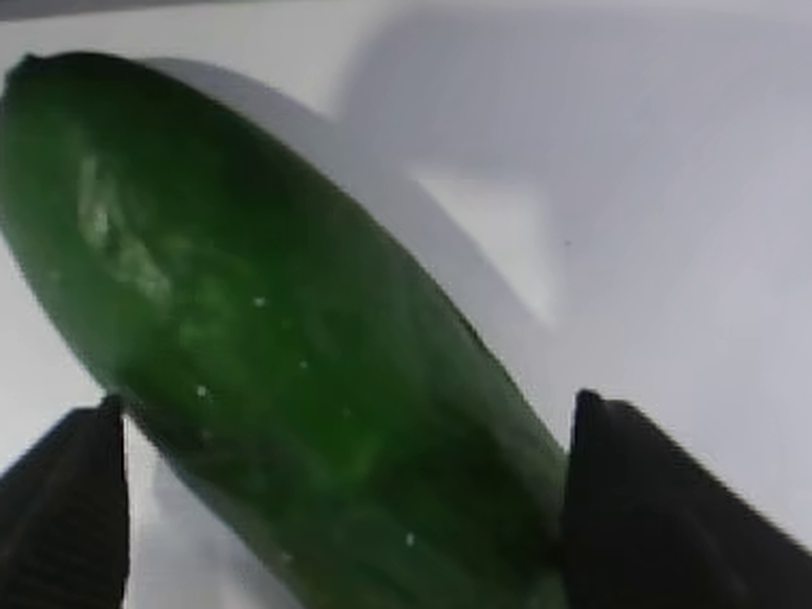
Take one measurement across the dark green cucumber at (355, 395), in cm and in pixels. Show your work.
Actual size ≈ 3.8 cm
Opposite edges: (220, 514), (455, 309)
Size in the image = √((455 - 220)² + (514 - 309)²) = 312 px
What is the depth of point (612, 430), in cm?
10.6
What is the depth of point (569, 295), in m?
0.174
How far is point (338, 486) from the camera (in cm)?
11.3
